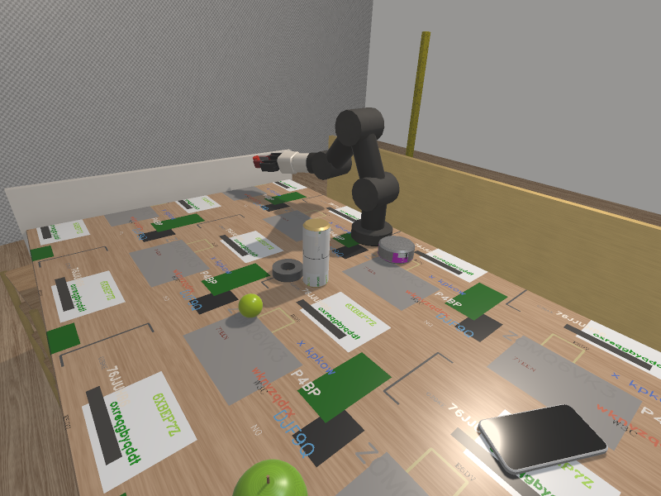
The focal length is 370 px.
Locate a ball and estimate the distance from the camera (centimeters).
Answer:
[250, 305], 63.2 centimeters

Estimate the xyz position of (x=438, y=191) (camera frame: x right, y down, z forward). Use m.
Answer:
(0.328, -0.172, 1.115)

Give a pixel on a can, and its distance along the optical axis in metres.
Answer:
[316, 252], 0.705 metres

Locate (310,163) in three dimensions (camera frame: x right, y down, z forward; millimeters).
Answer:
(-59, -248, 1075)

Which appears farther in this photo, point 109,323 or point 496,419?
point 109,323

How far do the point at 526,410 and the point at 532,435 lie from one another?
47 mm

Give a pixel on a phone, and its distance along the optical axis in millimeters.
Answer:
[540,438], 458 millimeters

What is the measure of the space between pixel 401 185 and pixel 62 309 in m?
0.966

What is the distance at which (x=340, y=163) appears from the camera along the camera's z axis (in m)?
1.002

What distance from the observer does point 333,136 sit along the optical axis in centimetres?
142.6

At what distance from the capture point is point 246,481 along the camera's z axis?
346 millimetres

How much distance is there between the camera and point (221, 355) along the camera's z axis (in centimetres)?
57.4

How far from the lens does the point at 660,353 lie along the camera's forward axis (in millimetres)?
615

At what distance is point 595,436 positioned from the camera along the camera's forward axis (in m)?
0.464

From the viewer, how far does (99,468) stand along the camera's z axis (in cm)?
41.4

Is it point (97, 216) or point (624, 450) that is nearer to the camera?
point (624, 450)

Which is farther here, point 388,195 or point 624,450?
point 388,195

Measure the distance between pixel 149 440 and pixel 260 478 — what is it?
0.606 feet

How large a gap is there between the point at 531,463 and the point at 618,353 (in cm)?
31.4

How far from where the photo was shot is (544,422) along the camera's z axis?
0.479 metres
